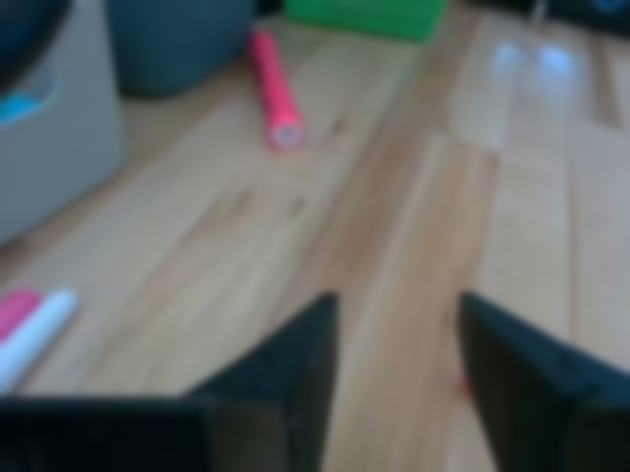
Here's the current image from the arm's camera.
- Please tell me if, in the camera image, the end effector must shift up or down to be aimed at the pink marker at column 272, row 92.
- That's a move up.
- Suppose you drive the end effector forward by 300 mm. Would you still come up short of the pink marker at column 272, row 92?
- nope
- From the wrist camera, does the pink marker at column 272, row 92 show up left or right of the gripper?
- Left, that's it.
